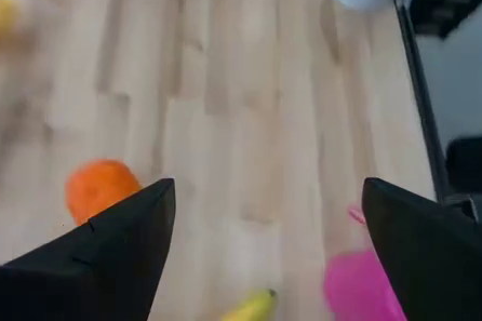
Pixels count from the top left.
Q: From the viewpoint of someone standing in front of the camera but facing away from the lens, on which side, left or right, does the orange fruit at (x=103, y=184) sit relative to the pink bottle at (x=360, y=295)?
[A] right [B] left
A: [B] left
Q: Listing the orange fruit at (x=103, y=184) and the pink bottle at (x=360, y=295) by position from left to right, someone accidentally reversed the order. Which ended up last, the pink bottle at (x=360, y=295) or the orange fruit at (x=103, y=184)?
[A] the pink bottle [B] the orange fruit
A: [B] the orange fruit
Q: Moving your eyes upward from the bottom of the picture, which do you hit first: the orange fruit at (x=103, y=184) or the pink bottle at (x=360, y=295)?
[A] the orange fruit [B] the pink bottle
A: [B] the pink bottle
